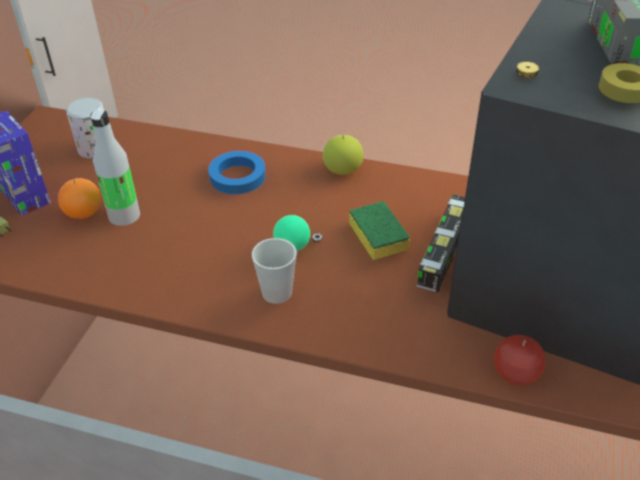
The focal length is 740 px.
Which is further into the scene, the spot at (75, 379) or the box at (441, 247)?
the spot at (75, 379)

I'd like the distance from the camera to the sponge at (379, 230). A rough figure will do. Say it as you would aloud.
four feet

When you look at this photo, can you tell me which of the two, the spot at (318, 137) or the spot at (6, 438), is positioned farther away from the camera that took it?
the spot at (318, 137)

How far is the sponge at (379, 230) to the spot at (6, 438)? A rough figure will do. Say it as you would aloud.
two feet

Between the spot at (282, 277) and the spot at (76, 7), what's closest to the camera?
the spot at (282, 277)

Roughly how far is the box at (441, 247) from the spot at (282, 277) in the actual scene? A rough figure will do. Say it as you would aloud.
one foot

